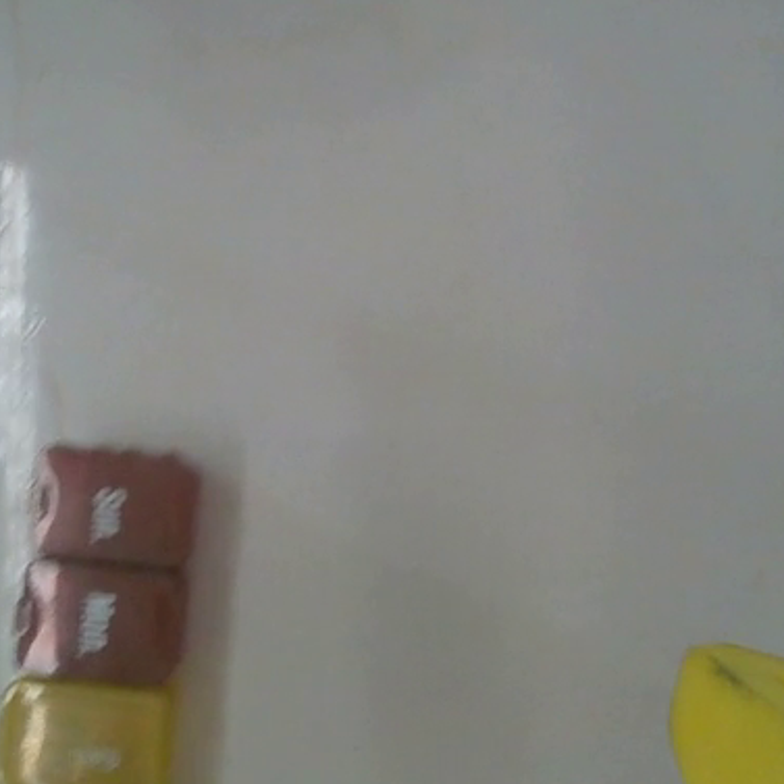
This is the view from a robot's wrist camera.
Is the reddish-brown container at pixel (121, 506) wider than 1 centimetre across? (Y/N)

Y

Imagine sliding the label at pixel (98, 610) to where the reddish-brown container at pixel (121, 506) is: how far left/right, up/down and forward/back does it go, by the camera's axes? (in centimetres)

right: 0.5 / up: 2.5 / forward: 0.3

